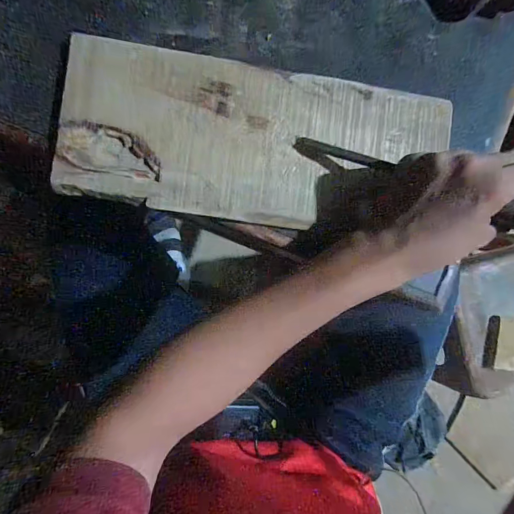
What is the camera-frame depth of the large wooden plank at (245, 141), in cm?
29.9
